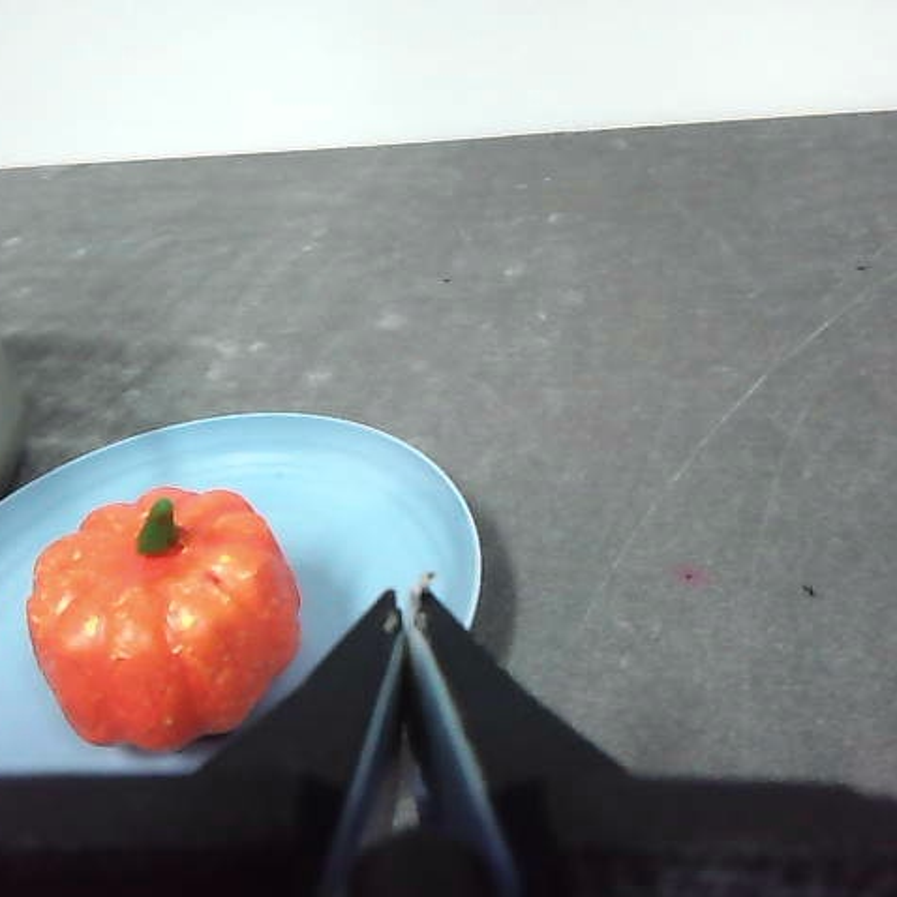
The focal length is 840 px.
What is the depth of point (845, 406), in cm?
35.3
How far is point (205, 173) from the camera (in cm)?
75.0
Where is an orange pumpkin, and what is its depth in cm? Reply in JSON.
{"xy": [160, 608], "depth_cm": 22.8}
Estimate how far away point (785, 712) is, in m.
0.242
